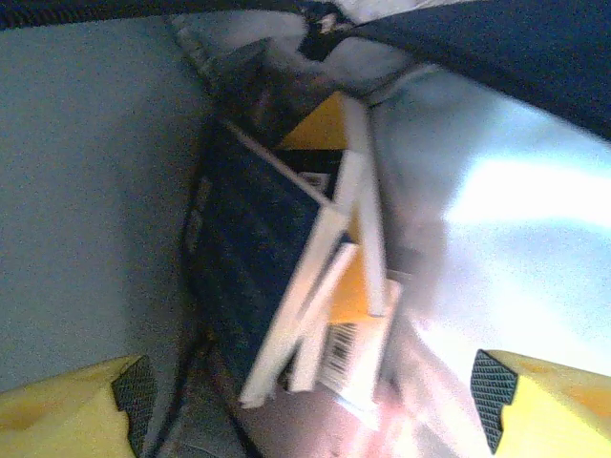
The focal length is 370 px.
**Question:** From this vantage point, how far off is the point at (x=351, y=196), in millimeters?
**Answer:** ~217 mm

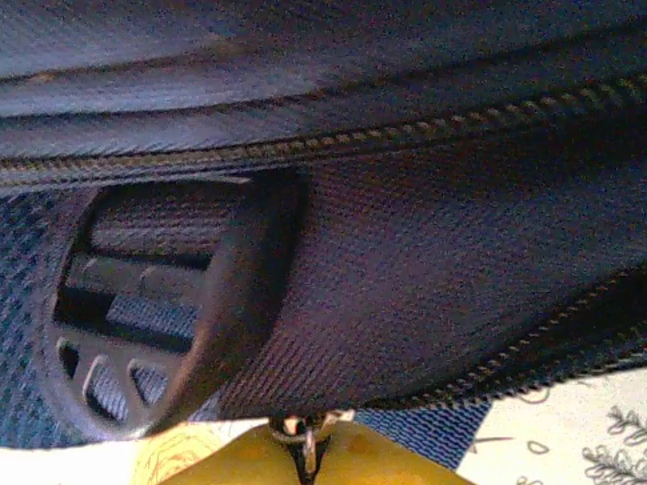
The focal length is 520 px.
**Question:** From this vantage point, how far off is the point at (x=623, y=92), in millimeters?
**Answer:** ~75 mm

